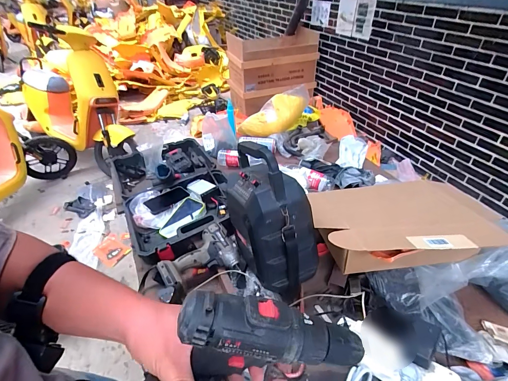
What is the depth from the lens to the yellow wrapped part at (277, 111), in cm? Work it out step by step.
Edge pixels: (242, 136), (305, 85)
Actual size parallel to the image plane ≈ 38.1 cm
Apparent size = √((305 - 242)² + (136 - 85)²) = 81 px
Focal length ≈ 290 px
Distance from the camera = focal length × actual size / apparent size = 290 × 38.1 / 81 = 136.4 cm
